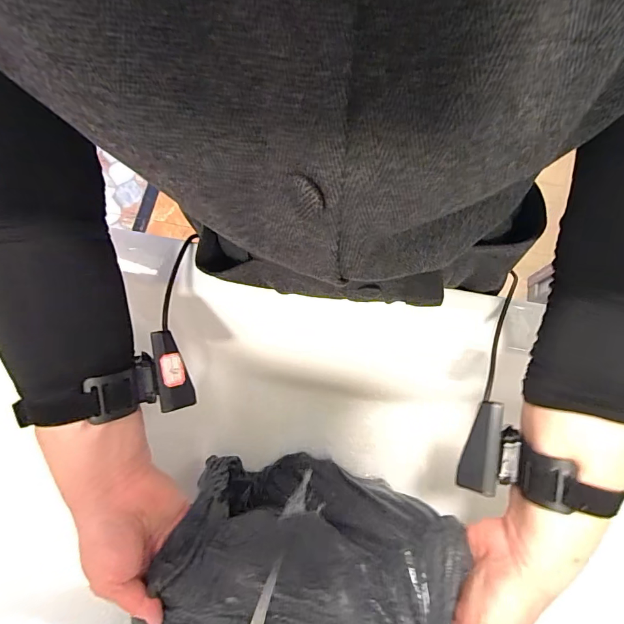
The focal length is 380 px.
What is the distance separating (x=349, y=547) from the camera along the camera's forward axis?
342mm

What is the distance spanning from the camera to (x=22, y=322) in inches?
11.63

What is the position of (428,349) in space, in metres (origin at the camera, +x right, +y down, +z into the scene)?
(0.137, 0.043, 0.430)

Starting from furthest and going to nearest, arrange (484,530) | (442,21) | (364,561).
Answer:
(364,561)
(484,530)
(442,21)

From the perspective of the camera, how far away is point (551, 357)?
0.253 meters

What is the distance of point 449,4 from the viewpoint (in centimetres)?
10.6

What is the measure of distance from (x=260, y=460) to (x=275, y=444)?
0.027 meters

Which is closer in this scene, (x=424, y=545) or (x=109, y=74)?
(x=109, y=74)

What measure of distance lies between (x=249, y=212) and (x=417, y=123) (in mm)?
84

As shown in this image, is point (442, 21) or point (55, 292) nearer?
point (442, 21)

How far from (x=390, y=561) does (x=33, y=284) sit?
13.69 inches

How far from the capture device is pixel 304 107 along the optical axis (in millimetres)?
134

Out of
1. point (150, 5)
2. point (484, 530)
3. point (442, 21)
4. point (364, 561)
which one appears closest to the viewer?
point (442, 21)

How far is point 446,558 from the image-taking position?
29.1 centimetres

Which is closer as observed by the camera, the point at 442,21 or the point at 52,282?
the point at 442,21

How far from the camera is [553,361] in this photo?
25.0 cm

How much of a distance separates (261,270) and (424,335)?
0.673ft

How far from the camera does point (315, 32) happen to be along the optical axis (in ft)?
0.392

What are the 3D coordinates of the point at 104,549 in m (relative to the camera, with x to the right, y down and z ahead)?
(-0.149, 0.174, 0.301)

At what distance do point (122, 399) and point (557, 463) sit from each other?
1.032ft

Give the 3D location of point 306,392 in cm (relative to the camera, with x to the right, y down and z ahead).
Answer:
(-0.5, 11.0, 53.3)

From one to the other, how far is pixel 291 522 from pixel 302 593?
0.226 feet

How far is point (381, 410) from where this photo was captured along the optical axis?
522mm
